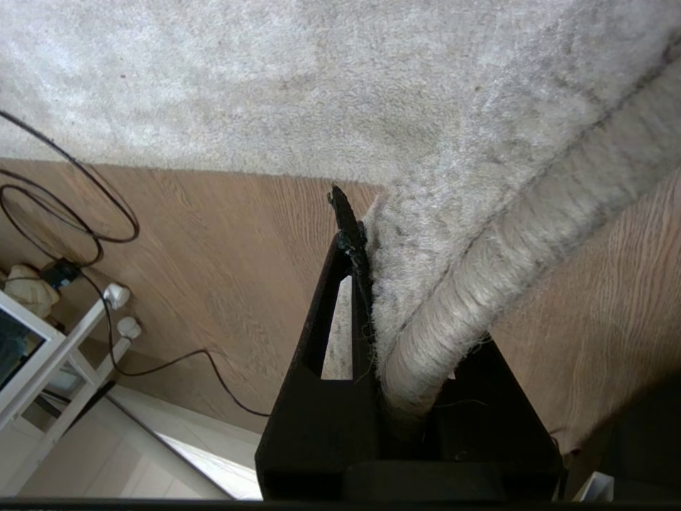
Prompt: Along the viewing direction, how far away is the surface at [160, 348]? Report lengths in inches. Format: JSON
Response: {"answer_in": 47.0}

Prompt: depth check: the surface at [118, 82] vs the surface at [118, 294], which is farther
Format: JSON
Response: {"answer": "surface at [118, 294]"}

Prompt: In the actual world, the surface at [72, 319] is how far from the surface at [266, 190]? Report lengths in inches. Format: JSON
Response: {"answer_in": 39.4}

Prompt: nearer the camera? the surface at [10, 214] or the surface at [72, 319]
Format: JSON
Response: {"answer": "surface at [10, 214]"}

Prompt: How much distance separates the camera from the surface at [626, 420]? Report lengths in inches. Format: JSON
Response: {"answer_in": 22.8}

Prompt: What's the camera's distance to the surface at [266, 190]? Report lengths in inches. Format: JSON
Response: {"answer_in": 22.6}

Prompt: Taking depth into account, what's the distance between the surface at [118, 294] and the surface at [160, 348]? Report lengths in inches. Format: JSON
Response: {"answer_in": 10.6}

